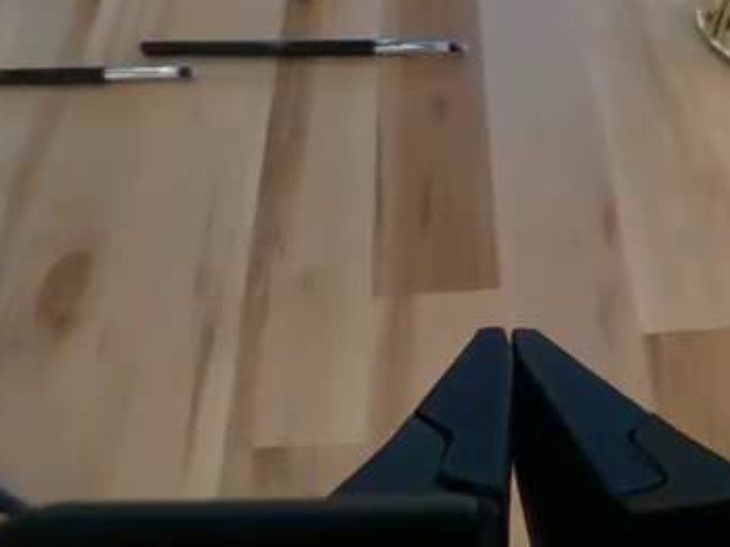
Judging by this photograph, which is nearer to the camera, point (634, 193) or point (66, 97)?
point (634, 193)

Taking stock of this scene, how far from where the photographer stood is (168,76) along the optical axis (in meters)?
0.299

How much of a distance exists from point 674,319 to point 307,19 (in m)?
0.204

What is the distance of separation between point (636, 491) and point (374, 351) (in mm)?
168

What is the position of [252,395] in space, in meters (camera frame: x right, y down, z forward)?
(-0.034, 0.038, 0.224)

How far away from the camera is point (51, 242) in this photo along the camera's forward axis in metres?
0.266

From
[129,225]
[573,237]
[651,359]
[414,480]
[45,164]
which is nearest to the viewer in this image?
[414,480]

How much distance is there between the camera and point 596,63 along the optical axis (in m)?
0.270

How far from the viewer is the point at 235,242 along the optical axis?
0.254 meters

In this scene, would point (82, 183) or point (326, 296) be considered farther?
point (82, 183)

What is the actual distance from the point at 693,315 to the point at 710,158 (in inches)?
2.64

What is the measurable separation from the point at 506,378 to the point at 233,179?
20.2cm

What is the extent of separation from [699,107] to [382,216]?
0.434ft

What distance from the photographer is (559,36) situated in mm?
281

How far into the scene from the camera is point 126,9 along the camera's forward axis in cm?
32.7

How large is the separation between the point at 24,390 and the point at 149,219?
0.071 metres

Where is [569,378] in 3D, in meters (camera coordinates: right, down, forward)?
(0.026, 0.013, 0.084)

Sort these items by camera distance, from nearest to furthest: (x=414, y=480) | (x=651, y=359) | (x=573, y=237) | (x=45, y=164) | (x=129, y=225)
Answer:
(x=414, y=480) → (x=651, y=359) → (x=573, y=237) → (x=129, y=225) → (x=45, y=164)

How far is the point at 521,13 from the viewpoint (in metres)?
0.291

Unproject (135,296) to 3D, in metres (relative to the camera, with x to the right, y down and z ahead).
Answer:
(-0.078, 0.008, 0.249)

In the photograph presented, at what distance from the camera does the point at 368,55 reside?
29.0 cm

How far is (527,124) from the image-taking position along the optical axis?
260mm

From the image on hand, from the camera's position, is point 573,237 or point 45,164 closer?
point 573,237
